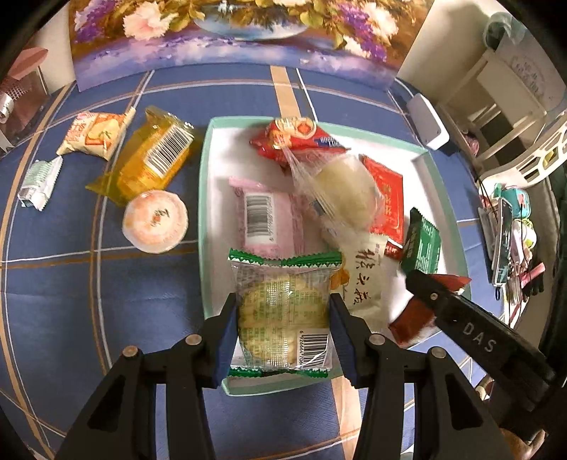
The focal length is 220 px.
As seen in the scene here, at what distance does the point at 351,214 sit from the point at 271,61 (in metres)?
0.299

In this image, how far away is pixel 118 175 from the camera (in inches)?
5.08

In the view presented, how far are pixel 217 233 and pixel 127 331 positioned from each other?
11.7 cm

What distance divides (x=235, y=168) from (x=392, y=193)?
17.2 cm

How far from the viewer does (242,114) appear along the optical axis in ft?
0.720

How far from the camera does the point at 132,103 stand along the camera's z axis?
0.632ft

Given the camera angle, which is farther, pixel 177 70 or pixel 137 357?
pixel 177 70

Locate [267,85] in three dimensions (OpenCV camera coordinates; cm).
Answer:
(-2.2, -22.3, 24.7)

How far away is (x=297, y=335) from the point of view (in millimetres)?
104

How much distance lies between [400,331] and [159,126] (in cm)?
26.0

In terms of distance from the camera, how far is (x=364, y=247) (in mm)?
177

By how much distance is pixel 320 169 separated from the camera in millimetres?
157

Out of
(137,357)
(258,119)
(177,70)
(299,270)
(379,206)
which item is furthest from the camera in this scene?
(177,70)

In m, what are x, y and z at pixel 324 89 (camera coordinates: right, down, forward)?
(0.065, -0.238, 0.271)

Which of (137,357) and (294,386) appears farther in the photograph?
(294,386)

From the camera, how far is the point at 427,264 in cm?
18.5

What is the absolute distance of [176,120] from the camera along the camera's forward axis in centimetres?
16.2
